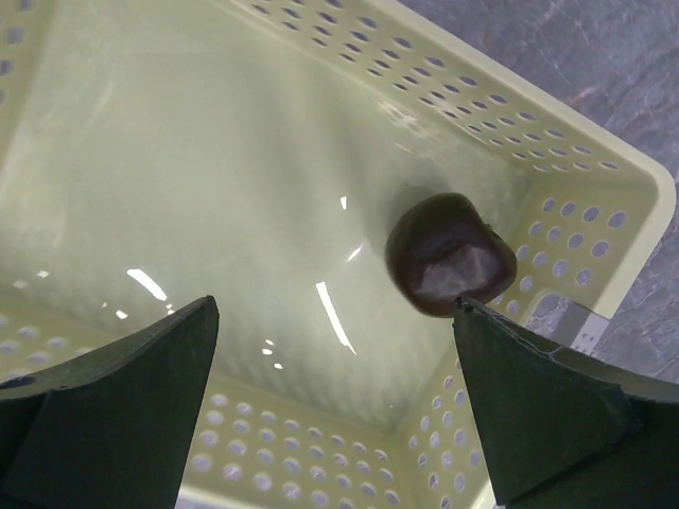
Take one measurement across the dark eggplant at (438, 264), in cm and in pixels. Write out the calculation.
Actual size ≈ 5.1 cm
Edges: (404, 294), (486, 225)
Size in pixels = √((486 − 404)² + (294 − 225)²) = 107 px
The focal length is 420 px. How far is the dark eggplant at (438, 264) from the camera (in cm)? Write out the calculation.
Distance from the camera = focal length × actual size ÷ size in pixels = 420 × 5.1 ÷ 107 = 20.0 cm
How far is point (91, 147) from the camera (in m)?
0.21
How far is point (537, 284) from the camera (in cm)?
21.4
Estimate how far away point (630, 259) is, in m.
0.17
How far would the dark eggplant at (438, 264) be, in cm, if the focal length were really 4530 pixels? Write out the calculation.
Distance from the camera = focal length × actual size ÷ size in pixels = 4530 × 5.1 ÷ 107 = 215.9 cm
